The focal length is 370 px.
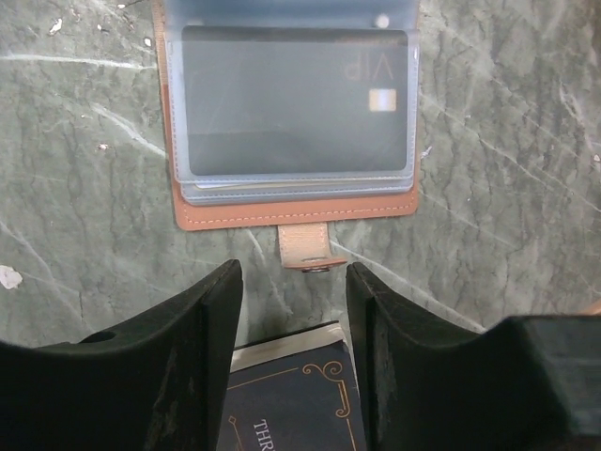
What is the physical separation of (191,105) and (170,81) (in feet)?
0.037

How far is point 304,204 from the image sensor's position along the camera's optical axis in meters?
0.157

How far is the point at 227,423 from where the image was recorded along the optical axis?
0.163 metres

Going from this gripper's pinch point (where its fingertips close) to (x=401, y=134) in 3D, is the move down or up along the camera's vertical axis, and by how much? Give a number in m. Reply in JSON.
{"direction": "up", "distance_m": 0.052}

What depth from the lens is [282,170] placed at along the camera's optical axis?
0.485ft

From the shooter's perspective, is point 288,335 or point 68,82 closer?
point 68,82

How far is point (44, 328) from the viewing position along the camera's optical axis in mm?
160

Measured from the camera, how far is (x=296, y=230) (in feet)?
0.532

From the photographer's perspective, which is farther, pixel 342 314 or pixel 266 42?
pixel 342 314

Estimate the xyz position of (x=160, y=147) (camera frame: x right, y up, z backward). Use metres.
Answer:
(-0.060, 0.031, -0.151)

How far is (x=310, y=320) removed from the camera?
0.570 ft

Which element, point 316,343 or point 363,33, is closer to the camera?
point 363,33

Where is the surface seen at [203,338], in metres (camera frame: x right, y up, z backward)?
(-0.027, -0.030, -0.095)

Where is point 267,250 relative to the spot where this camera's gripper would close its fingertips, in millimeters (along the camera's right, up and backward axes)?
(-15, 5, -15)

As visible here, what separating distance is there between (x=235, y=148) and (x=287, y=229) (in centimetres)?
4.2

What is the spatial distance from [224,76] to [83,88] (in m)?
0.057

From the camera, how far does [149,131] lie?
14.9 cm

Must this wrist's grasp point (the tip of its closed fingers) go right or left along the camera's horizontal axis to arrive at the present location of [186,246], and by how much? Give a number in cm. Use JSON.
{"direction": "left", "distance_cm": 4.9}

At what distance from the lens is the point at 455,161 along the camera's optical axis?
16.6 centimetres

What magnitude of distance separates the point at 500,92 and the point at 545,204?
5.8cm

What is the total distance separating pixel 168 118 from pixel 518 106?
0.499ft

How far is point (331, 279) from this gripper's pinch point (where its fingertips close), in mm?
27

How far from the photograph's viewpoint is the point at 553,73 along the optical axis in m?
0.163

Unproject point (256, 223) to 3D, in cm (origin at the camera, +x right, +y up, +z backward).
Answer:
(-2.2, 0.0, -15.8)

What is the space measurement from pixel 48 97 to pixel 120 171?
38 millimetres
